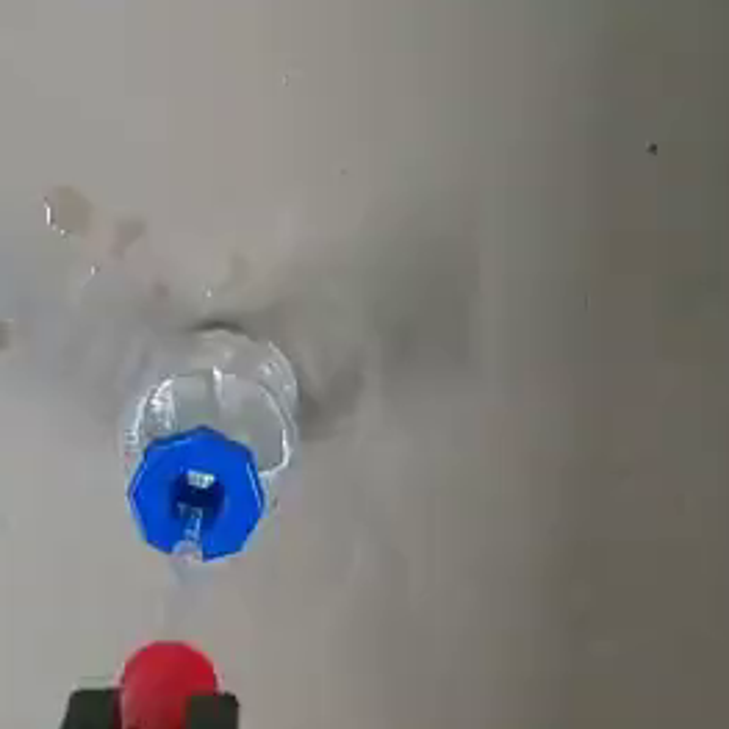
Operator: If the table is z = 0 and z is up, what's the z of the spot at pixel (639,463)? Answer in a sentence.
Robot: Relative to the table, the height of the spot at pixel (639,463) is 0.000 m.
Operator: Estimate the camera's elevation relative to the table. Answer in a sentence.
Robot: The camera is 0.374 m above the table.
